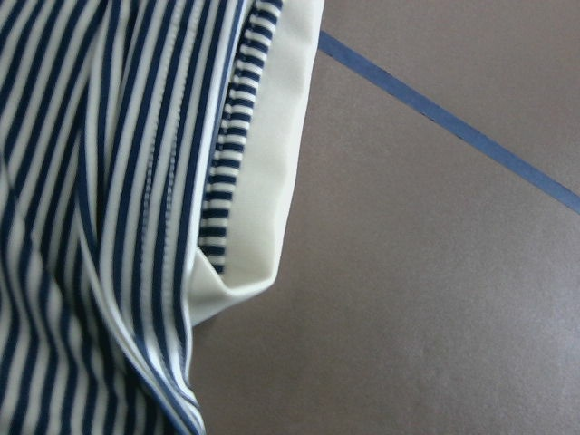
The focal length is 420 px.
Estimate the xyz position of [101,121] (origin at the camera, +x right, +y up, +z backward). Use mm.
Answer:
(-63, 32, -141)

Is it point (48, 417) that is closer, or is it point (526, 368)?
point (48, 417)

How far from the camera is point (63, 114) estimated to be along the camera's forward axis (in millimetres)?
140

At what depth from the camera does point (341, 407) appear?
0.166 meters

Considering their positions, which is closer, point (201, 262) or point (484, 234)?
point (201, 262)

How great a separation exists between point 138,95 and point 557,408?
0.238m

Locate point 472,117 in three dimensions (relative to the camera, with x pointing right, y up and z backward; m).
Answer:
(0.096, 0.052, -0.221)

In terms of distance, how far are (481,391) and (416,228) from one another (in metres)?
0.080

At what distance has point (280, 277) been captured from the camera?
6.55 inches

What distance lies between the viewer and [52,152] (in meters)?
0.136

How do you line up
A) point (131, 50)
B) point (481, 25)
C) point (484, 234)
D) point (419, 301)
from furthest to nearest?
point (481, 25) → point (484, 234) → point (419, 301) → point (131, 50)

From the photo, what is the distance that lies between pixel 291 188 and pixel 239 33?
6.5cm

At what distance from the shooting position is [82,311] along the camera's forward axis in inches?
5.13

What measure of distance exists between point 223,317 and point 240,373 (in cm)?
2.1

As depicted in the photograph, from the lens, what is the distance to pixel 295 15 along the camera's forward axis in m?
0.179

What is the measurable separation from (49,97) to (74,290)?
6.5 centimetres

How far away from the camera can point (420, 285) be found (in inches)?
7.49

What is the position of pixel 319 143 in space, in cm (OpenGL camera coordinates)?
(1.2, 3.2, -18.4)

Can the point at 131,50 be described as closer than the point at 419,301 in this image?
Yes

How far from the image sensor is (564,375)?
0.695 ft

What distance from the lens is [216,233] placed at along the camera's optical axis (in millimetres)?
151

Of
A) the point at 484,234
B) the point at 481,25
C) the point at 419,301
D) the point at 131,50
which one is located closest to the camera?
the point at 131,50

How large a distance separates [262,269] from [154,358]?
0.156 feet
